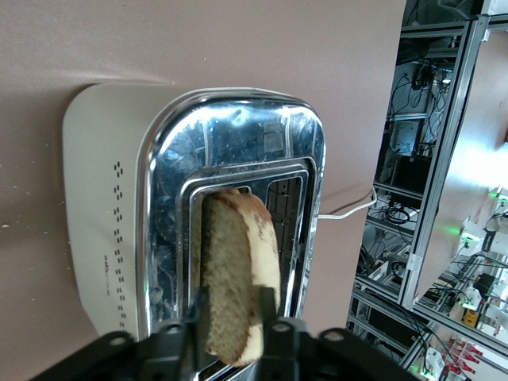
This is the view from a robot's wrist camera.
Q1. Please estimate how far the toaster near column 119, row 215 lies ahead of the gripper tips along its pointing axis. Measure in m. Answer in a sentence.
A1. I'd say 0.014 m.

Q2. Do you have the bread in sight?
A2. yep

